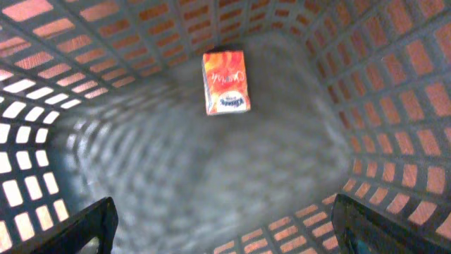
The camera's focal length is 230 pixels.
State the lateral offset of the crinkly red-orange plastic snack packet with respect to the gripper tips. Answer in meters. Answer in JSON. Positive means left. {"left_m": -0.002}
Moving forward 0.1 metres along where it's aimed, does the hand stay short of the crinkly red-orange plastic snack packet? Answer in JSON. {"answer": true}
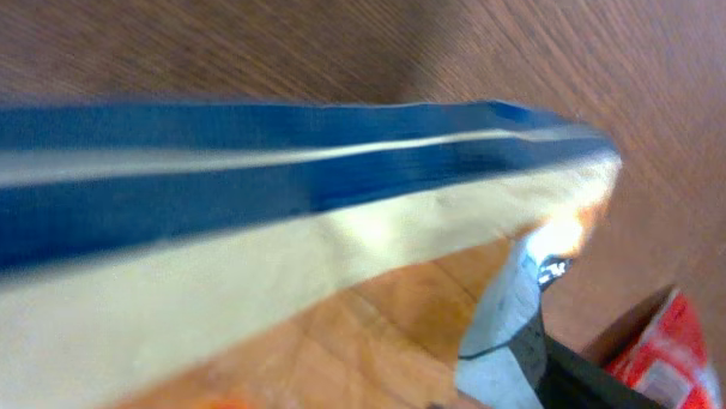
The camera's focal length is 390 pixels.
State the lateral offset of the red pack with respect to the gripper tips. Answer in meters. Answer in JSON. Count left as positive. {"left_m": -0.208}
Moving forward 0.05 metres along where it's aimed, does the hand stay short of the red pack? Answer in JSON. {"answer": true}
